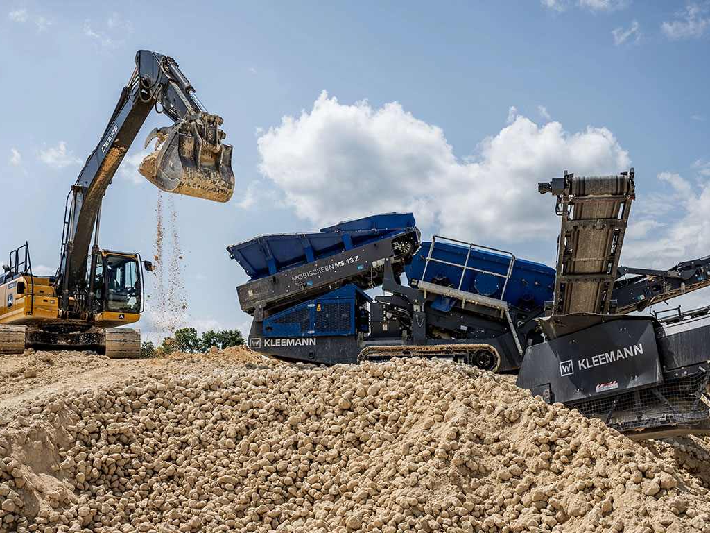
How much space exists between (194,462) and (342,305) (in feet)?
17.8

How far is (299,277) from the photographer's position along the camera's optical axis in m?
11.8

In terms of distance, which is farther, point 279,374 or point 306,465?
point 279,374

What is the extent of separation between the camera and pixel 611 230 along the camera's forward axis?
690 centimetres

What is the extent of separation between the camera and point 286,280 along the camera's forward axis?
39.1 feet

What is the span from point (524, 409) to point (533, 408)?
82 mm

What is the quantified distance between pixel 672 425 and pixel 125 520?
193 inches

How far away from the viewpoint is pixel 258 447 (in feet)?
21.3

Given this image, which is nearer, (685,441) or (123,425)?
(123,425)

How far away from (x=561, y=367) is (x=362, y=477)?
231 centimetres

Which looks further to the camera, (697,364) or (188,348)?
(188,348)

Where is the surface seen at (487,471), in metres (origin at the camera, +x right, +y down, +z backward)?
(1.14, 1.77, -5.77)

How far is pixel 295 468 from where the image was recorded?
6.23m

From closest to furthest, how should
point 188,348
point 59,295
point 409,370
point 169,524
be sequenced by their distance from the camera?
point 169,524 < point 409,370 < point 59,295 < point 188,348

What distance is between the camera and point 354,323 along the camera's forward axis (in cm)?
1140

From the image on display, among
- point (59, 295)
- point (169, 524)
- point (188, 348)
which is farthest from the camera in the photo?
point (188, 348)

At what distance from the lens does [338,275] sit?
11.7 m

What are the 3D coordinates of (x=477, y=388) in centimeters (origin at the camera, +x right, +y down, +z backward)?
(122, 122, -669)

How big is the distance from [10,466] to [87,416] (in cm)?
104

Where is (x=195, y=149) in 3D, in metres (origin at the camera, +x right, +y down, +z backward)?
(-2.32, -1.70, -9.60)

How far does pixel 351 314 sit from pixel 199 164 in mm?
3653

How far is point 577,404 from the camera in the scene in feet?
21.4

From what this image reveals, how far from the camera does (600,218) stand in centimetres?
683
